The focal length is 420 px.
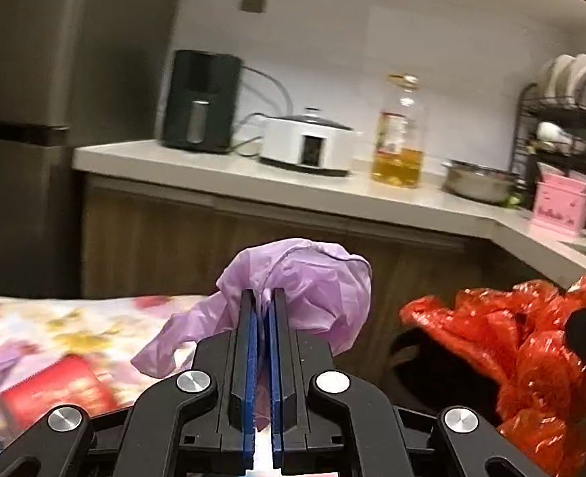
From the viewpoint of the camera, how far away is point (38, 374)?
268 mm

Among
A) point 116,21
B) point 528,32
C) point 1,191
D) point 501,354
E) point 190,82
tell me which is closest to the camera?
point 501,354

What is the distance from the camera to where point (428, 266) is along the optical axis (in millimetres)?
926

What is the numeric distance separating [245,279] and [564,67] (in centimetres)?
137.5

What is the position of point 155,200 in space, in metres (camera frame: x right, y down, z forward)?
(-0.308, -0.083, 0.888)

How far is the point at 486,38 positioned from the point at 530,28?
0.739 ft

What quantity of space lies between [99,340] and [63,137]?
549 millimetres

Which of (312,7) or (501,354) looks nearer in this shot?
(501,354)

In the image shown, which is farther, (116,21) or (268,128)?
(268,128)

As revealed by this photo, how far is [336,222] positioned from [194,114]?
52.3cm

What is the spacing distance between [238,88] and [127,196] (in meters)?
0.54

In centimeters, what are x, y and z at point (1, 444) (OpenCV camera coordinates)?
(-19.0, 14.5, 19.8)

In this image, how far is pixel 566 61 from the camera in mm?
1012

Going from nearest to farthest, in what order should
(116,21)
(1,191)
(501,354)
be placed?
(501,354)
(1,191)
(116,21)

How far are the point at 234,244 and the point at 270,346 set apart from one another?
82.3 cm

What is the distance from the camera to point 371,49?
4.306ft

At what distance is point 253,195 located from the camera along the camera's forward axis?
870 mm

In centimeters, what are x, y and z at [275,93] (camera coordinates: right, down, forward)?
(-5.6, -49.3, 134.0)

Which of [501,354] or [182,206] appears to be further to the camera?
[182,206]

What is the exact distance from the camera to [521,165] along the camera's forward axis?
1370 mm

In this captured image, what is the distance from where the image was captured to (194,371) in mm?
84

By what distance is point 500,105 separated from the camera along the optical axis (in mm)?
1358

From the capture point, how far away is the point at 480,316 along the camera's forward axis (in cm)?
19.9
